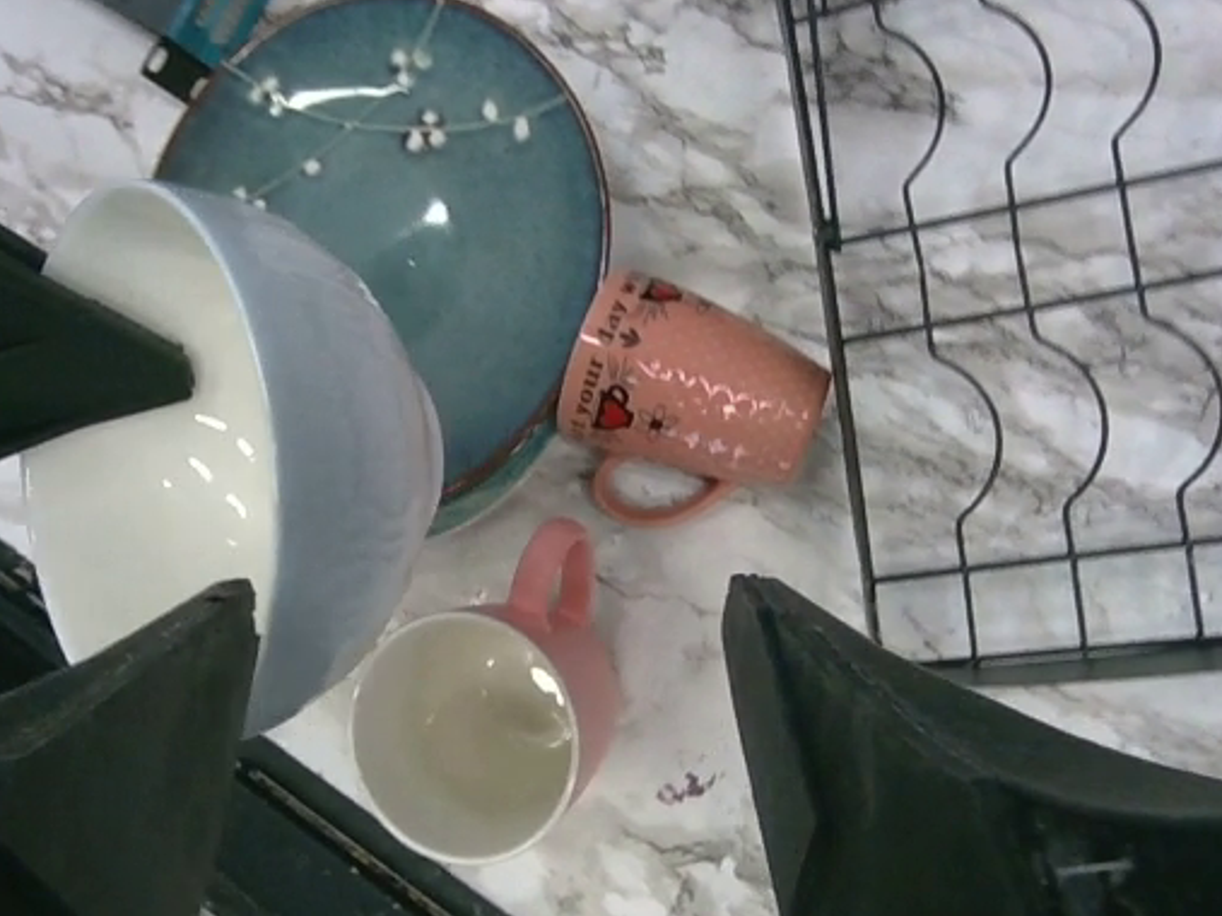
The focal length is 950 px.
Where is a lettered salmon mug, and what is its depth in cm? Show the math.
Position in the image: (680, 384)
Edges: (569, 363), (793, 475)
Size in the image = √((793 - 569)² + (475 - 363)²) = 250 px
Real size ≈ 9.0 cm
Depth = focal length · real size / size in the image = 950 · 9.0 / 250 = 34.2 cm
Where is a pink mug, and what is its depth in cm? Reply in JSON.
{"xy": [488, 702], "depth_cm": 40.9}
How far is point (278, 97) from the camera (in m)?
0.401
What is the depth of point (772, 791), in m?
0.125
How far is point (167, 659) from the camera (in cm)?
10.9
